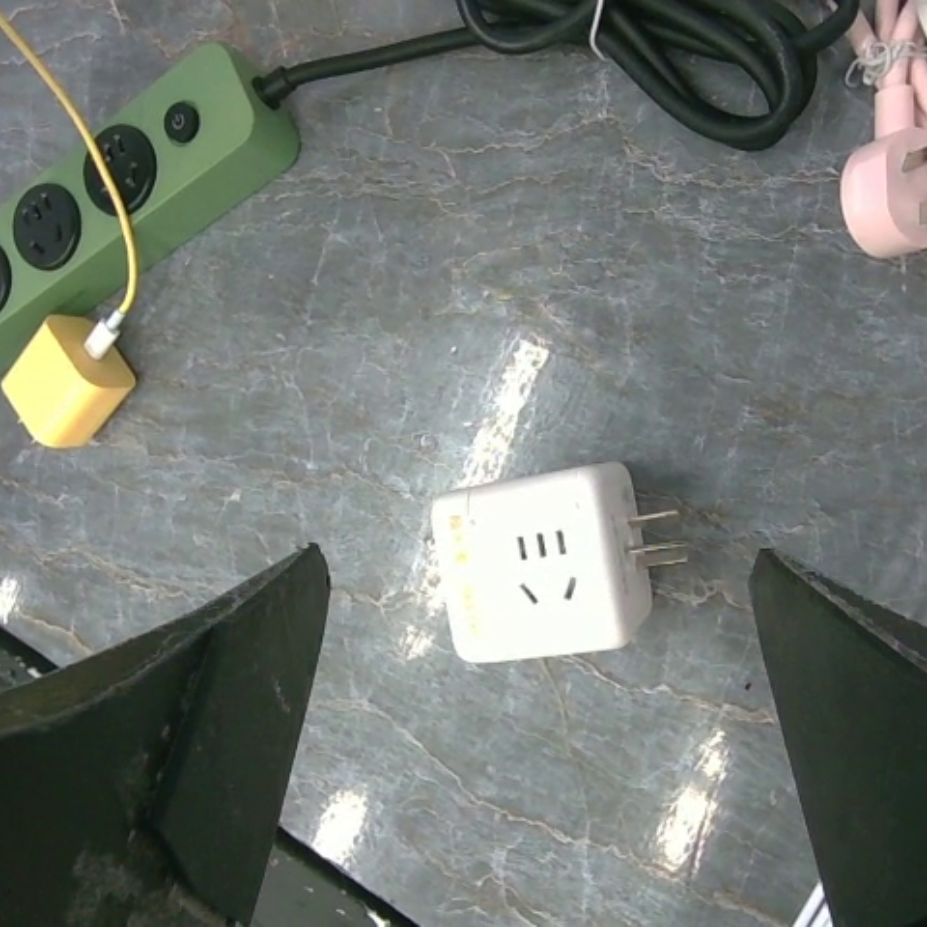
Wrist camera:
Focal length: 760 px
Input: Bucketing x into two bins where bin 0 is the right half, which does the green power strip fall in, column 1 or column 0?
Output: Column 1.
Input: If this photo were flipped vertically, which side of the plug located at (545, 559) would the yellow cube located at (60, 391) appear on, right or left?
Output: Left.
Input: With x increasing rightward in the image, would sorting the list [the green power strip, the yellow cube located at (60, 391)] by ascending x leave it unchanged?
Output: No.
